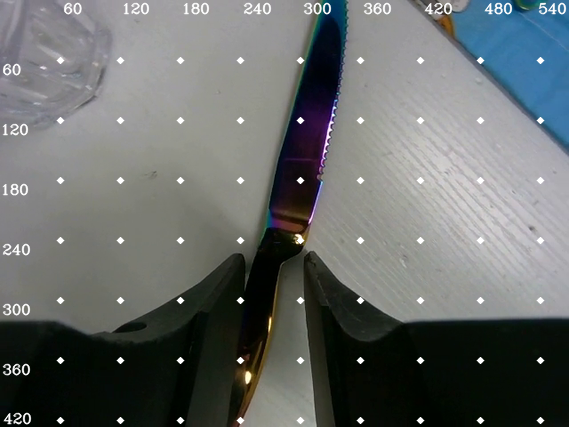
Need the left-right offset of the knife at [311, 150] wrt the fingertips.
right: 15 millimeters
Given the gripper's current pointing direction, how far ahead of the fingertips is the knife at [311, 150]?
29 millimeters
